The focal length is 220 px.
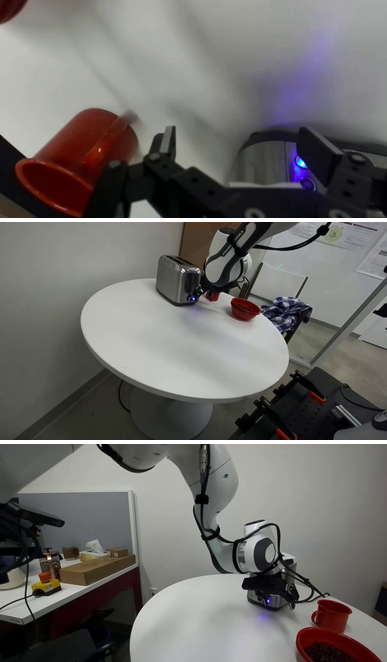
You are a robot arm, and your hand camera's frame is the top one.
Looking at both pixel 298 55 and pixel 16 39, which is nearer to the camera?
pixel 298 55

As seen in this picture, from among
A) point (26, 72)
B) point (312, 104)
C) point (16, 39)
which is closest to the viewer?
point (312, 104)

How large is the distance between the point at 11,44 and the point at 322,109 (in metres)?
0.289

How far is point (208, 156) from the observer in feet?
0.796

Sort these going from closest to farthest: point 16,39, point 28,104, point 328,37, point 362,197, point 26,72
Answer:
1. point 362,197
2. point 328,37
3. point 16,39
4. point 26,72
5. point 28,104

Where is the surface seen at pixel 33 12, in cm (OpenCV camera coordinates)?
(-13.6, -8.2, 18.8)

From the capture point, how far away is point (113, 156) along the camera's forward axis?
204 millimetres

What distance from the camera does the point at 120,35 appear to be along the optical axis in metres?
0.180

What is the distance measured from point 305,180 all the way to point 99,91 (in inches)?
7.76

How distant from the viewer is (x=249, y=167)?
0.162 m

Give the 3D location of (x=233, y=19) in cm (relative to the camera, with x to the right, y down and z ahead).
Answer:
(2.6, -6.1, 15.0)

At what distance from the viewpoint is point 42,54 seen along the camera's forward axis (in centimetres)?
21.5

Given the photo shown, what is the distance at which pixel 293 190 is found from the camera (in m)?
0.095

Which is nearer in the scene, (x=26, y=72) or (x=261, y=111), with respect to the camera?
(x=261, y=111)

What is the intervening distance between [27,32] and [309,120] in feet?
0.854

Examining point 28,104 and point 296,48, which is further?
point 28,104

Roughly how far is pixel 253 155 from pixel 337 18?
0.342ft

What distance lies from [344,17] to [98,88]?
0.209 m

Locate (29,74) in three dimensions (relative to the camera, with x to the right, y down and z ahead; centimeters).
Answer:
(-17.6, -3.8, 23.7)

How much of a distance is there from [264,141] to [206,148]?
0.081m

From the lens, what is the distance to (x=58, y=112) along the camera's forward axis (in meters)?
0.264

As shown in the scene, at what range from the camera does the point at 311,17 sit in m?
0.137

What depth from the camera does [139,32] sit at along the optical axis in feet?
0.572
